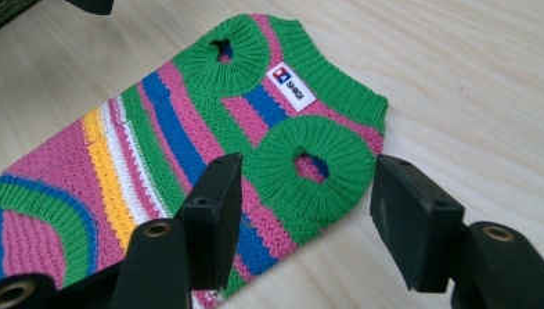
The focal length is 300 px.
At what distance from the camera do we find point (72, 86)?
0.249m

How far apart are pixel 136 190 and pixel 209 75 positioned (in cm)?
8.9

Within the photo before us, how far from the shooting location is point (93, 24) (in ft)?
0.901

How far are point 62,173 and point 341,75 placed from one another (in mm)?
197

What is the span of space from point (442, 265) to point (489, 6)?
0.200 metres

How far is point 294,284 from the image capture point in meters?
0.155

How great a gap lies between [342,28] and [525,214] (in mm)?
155

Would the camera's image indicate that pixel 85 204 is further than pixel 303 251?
Yes

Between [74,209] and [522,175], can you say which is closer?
[522,175]

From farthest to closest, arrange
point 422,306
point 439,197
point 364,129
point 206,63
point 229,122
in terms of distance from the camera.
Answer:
1. point 206,63
2. point 229,122
3. point 364,129
4. point 422,306
5. point 439,197

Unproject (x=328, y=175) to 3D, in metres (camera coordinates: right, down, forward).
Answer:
(0.032, 0.012, 0.167)

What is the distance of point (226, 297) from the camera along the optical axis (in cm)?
15.8

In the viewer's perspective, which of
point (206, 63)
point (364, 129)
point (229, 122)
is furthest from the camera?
point (206, 63)

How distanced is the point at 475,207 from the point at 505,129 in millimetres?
48

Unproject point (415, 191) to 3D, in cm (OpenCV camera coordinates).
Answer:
(3.7, 1.0, 7.6)

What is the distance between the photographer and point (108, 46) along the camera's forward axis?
25.8cm

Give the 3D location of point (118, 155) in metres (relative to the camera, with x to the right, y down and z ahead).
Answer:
(-0.103, 0.001, 0.203)

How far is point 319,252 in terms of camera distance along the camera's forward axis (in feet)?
0.518

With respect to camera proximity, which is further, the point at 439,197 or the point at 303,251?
the point at 303,251

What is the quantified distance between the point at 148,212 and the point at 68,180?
0.069 meters

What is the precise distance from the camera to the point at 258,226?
6.34 inches

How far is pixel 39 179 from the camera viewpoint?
0.686 feet

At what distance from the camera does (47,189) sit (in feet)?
0.672
